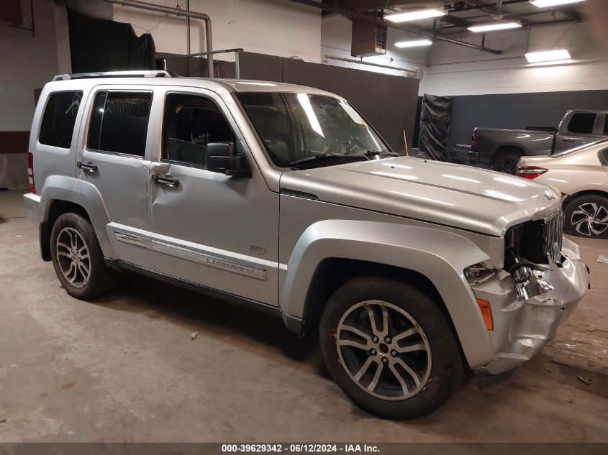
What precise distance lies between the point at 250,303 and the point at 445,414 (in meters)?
1.42

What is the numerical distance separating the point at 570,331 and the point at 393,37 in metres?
16.1

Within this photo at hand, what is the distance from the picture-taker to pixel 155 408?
2770 millimetres

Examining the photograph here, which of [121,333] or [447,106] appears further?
[447,106]

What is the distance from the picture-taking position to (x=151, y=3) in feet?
29.2

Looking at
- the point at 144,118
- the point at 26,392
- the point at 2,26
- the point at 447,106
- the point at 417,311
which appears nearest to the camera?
the point at 417,311

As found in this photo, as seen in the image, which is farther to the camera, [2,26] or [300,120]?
[2,26]

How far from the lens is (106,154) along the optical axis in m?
3.78

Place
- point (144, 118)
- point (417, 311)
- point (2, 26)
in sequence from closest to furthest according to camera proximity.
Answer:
point (417, 311) < point (144, 118) < point (2, 26)

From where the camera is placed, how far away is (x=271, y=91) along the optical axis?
11.3 feet

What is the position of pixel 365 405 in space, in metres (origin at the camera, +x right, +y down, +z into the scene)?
(0.37, 1.05, 2.69)

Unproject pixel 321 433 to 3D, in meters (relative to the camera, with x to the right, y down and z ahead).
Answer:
(0.10, 1.16, 2.57)

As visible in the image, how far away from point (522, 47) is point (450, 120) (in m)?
3.62

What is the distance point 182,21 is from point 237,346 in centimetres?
806

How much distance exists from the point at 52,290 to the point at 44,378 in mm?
1817

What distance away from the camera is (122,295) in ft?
14.8

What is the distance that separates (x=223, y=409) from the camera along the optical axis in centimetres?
277

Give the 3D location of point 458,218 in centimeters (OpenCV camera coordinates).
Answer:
(79, -4, 232)

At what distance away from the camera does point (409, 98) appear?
11.4 m

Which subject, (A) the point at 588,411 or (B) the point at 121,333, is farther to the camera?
(B) the point at 121,333

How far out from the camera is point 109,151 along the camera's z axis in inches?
149

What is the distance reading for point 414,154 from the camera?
446 cm

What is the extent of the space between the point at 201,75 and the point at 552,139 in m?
8.09
